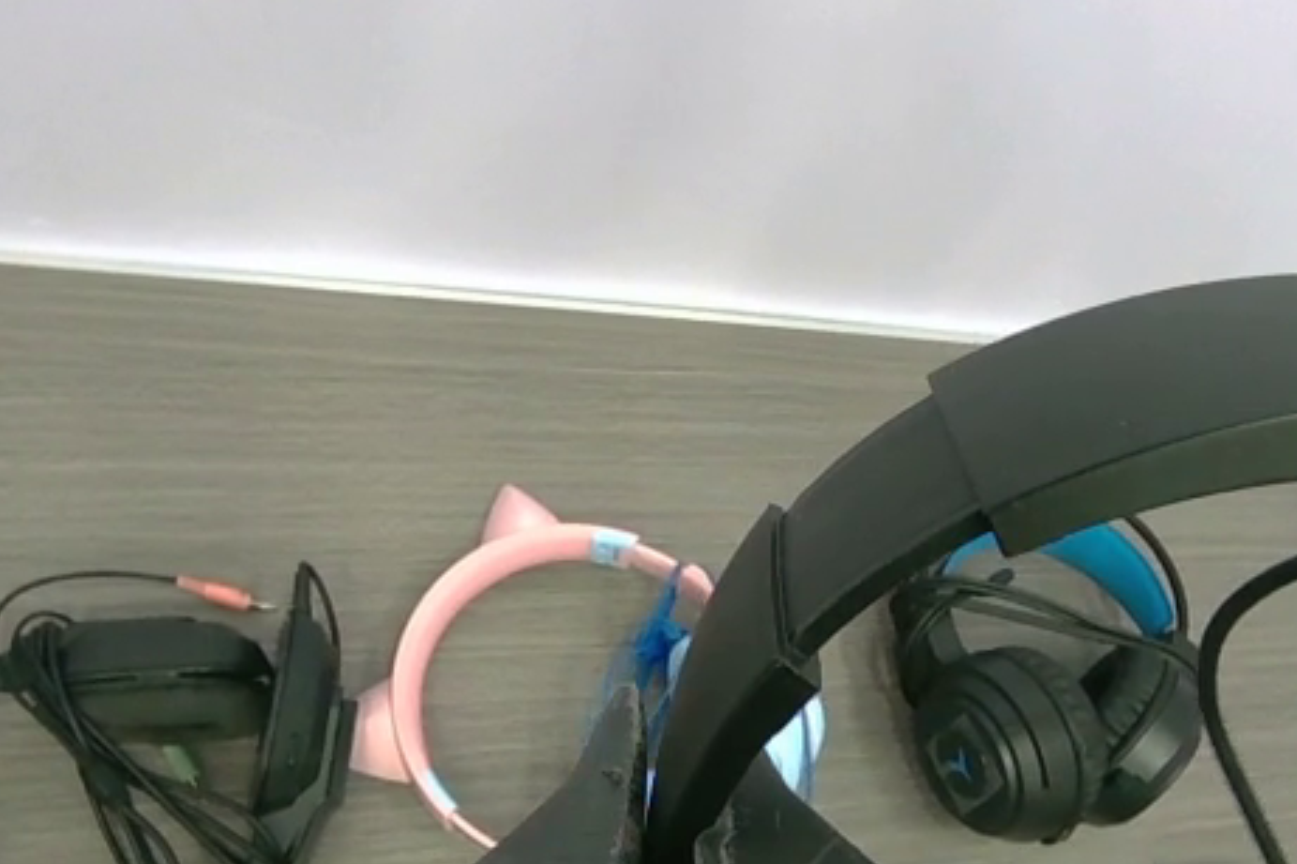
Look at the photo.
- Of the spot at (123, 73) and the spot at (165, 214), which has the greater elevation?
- The spot at (123, 73).
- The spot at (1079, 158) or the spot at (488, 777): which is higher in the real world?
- The spot at (1079, 158).
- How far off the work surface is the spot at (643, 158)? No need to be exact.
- 4 inches.
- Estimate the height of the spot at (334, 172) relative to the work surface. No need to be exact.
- 3 inches.
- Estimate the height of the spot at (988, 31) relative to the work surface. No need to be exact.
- 9 inches.
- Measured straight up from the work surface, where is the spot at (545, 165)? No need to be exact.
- 4 inches.
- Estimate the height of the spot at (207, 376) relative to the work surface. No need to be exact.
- 0 inches.
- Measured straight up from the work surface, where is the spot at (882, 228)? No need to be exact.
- 3 inches.
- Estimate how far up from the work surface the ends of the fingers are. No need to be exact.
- 16 inches.
